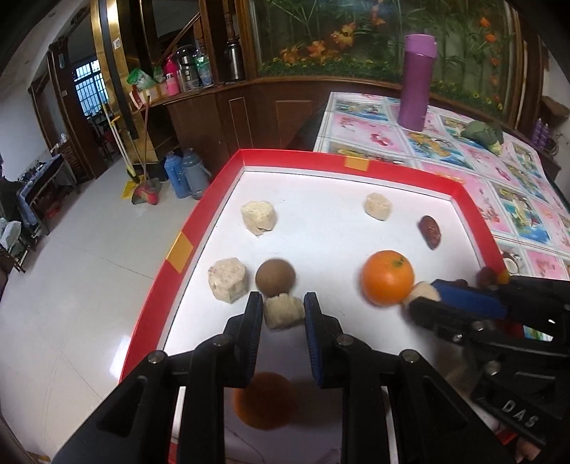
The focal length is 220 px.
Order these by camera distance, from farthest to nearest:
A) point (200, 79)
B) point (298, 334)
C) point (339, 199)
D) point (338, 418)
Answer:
1. point (200, 79)
2. point (339, 199)
3. point (298, 334)
4. point (338, 418)

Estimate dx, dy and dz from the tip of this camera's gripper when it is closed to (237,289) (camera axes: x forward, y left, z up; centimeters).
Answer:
(0.1, 2.8, 0.5)

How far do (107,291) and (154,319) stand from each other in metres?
1.433

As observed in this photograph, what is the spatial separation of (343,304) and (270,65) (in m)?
1.470

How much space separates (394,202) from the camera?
198 mm

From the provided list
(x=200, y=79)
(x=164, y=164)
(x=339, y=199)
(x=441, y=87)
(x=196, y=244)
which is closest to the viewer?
(x=196, y=244)

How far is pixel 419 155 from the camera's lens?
28.5 centimetres

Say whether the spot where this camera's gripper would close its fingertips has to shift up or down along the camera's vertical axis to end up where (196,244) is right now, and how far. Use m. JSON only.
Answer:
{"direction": "up", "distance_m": 0.032}

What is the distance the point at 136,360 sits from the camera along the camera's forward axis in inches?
3.63

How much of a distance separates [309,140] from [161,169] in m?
1.849

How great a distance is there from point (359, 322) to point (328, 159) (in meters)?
0.160

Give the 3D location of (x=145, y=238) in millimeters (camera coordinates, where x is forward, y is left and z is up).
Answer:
(1324, 964, 21)

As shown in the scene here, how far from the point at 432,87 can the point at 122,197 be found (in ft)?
8.878

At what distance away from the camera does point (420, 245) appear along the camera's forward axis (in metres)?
0.162

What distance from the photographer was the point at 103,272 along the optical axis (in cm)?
115.3

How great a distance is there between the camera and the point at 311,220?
0.603 ft

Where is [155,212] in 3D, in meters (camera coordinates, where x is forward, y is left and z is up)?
(1.502, 0.998, 0.226)

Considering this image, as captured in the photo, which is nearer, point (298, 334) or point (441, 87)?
point (298, 334)

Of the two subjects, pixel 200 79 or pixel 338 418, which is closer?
pixel 338 418

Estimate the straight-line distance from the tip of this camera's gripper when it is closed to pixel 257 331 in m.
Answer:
0.039

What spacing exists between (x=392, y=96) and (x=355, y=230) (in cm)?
125.7

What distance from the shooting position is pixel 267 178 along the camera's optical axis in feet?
0.740

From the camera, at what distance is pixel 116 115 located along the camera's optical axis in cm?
131.0

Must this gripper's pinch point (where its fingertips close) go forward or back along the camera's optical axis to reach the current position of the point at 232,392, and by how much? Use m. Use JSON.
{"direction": "back", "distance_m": 0.031}

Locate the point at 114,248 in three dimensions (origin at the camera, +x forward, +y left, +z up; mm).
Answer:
(1289, 1257, -55)

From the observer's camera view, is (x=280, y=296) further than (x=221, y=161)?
No

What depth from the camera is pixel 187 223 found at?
149 millimetres
